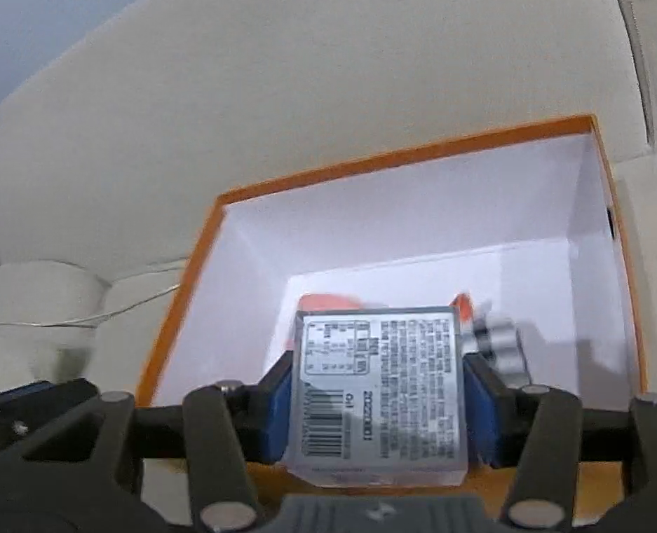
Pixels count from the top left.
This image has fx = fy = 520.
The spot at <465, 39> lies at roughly 16.3 in from the camera.
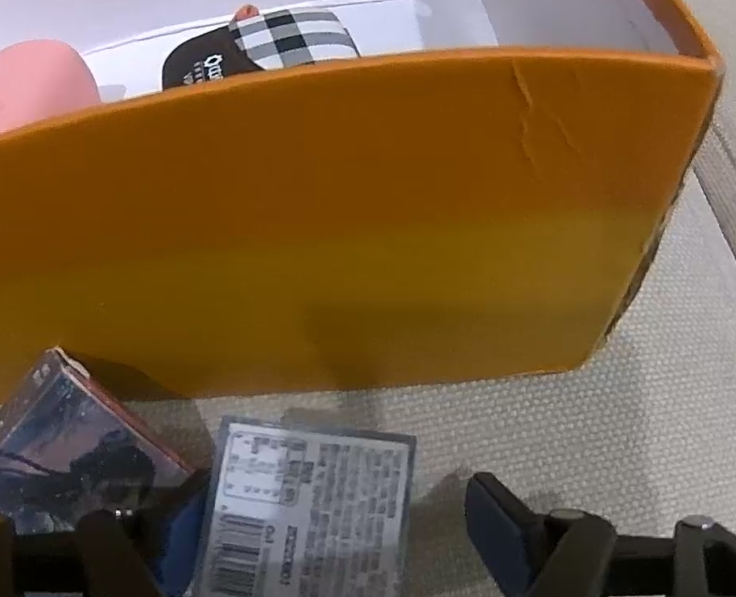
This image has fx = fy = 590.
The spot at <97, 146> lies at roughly 3.5 in from the camera.
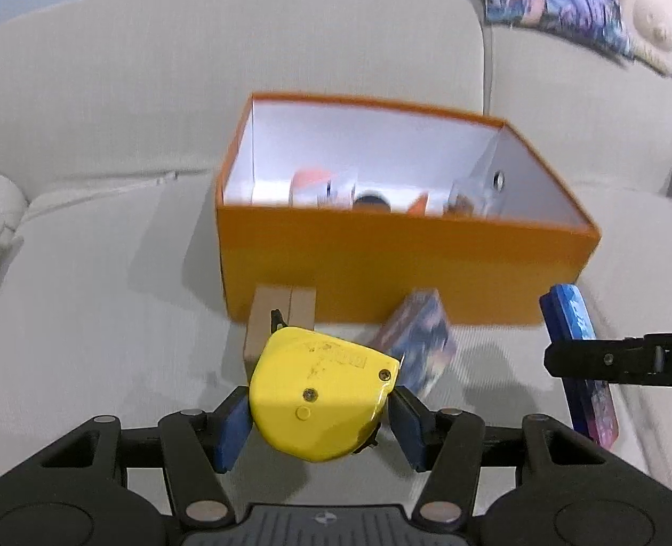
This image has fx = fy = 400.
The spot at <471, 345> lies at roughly 12.6 in from the camera.
